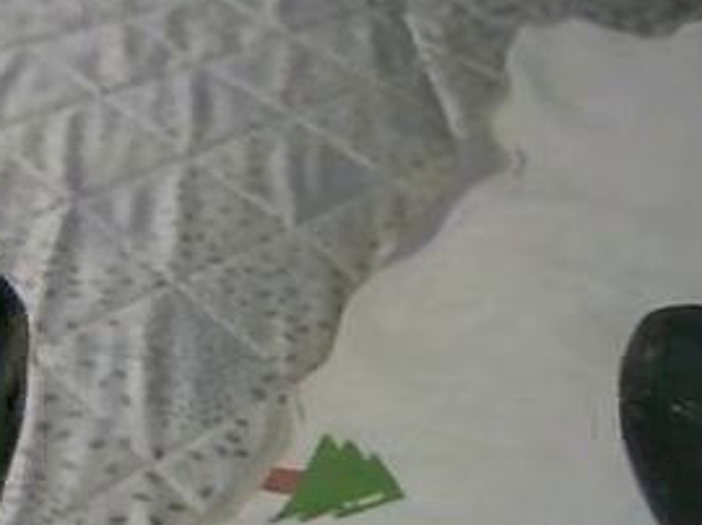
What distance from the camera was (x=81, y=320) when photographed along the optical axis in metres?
0.589

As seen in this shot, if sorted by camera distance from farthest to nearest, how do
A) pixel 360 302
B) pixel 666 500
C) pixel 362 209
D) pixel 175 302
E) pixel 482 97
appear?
1. pixel 482 97
2. pixel 362 209
3. pixel 175 302
4. pixel 360 302
5. pixel 666 500

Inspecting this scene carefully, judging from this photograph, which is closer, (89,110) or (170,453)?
(170,453)

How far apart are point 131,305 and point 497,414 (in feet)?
0.924

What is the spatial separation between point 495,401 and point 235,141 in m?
0.404

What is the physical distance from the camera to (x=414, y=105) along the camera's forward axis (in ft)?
2.719

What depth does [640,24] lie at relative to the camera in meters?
1.000

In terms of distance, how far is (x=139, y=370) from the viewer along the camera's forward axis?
1.865ft

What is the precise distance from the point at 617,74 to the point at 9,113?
1.342 feet

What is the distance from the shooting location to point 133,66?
80.9cm

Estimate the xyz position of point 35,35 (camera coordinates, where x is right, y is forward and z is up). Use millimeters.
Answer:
(-250, 825, 180)

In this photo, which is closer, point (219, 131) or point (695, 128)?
point (695, 128)

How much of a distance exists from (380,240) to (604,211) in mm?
230

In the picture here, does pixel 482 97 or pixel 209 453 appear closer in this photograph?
pixel 209 453

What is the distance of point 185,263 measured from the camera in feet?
2.107

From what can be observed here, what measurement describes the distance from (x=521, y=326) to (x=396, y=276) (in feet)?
0.266

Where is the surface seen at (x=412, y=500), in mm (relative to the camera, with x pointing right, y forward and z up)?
(21, 368, -82)

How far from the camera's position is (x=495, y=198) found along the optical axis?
0.509m

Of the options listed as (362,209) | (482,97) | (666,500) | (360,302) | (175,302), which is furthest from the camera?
(482,97)

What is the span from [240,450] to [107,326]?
0.368ft

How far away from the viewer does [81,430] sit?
0.530m

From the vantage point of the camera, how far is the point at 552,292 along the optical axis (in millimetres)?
438

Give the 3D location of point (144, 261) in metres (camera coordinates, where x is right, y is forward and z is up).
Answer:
(-0.126, 0.638, 0.000)
